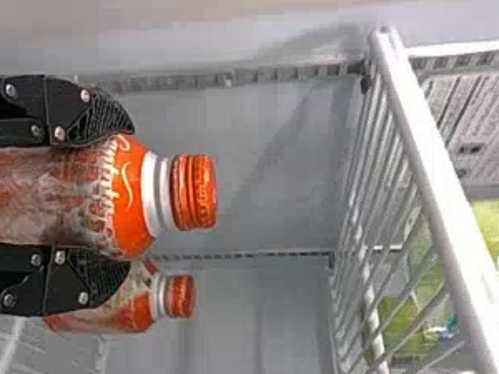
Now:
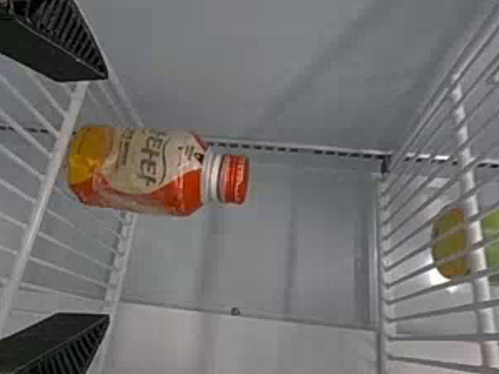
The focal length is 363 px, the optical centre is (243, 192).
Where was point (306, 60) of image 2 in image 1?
[234, 189]
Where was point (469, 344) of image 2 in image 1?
out of view
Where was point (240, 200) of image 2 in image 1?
[186, 314]
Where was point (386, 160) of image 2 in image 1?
[331, 256]
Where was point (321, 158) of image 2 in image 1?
[275, 260]
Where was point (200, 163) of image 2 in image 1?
[148, 287]
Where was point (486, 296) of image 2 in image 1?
out of view
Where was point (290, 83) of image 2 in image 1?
[228, 206]
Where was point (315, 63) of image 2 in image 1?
[242, 191]
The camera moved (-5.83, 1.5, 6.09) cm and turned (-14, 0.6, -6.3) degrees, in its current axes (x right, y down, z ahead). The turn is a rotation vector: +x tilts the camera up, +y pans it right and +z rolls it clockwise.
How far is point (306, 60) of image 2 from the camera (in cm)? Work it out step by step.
Same point in image 1: (234, 189)
Lens distortion: small
Without the rotation = (234, 189) rotated by (14, -0.6, 6.3) degrees = (235, 97)
Disparity in x = 235 - 306 = -71 px
Pixels from centre = 235 - 243 = -8 px
Depth = (focal length * move right - pixels from centre * move ahead) / disparity = (363 * (-5.83) - (-8) * 6.09) / (-71) = (-2116.29 - (-48.72)) / (-71) = -2067.57 / (-71) = 29.1 cm
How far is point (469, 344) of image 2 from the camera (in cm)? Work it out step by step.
Same point in image 1: out of view, so can't triangulate
Depth by eye ≈ 35.6 cm
